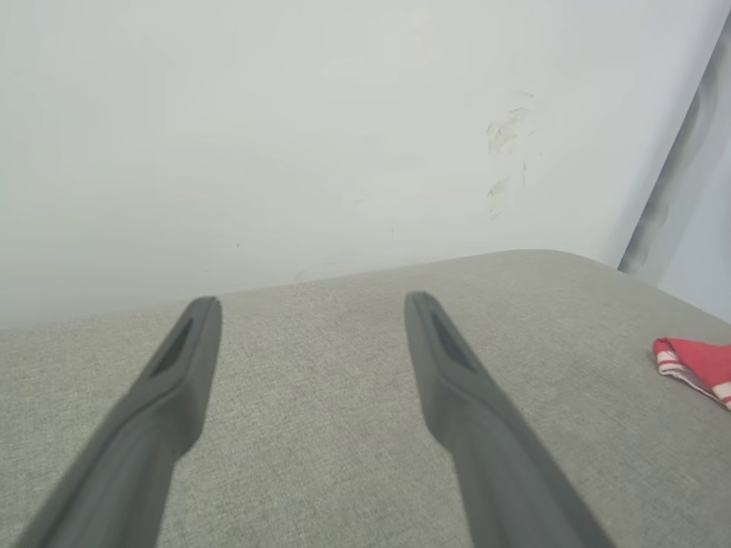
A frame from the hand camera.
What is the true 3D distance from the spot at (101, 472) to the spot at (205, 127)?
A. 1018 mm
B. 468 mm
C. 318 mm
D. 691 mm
B
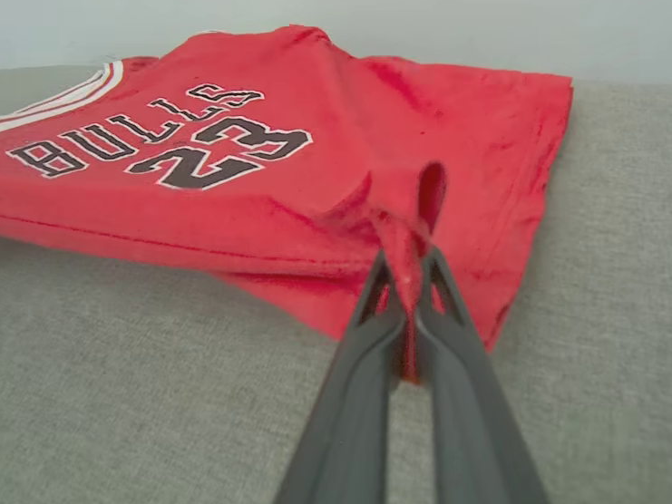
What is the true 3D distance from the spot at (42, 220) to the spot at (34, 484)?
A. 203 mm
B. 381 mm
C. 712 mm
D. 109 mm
D
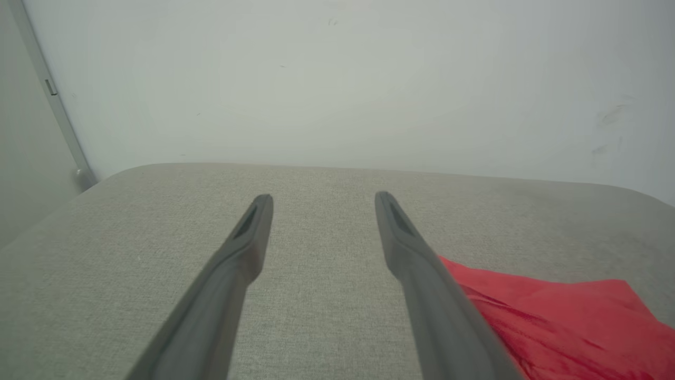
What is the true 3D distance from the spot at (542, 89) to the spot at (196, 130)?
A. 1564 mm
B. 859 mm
B
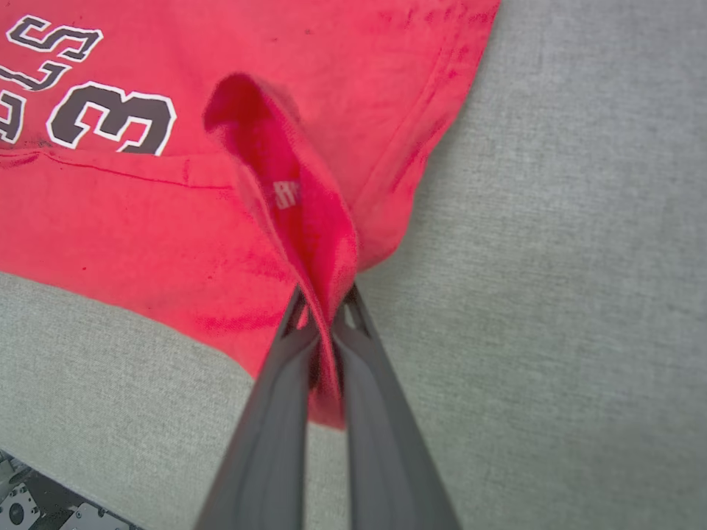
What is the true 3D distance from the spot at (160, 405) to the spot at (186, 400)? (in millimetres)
15 mm
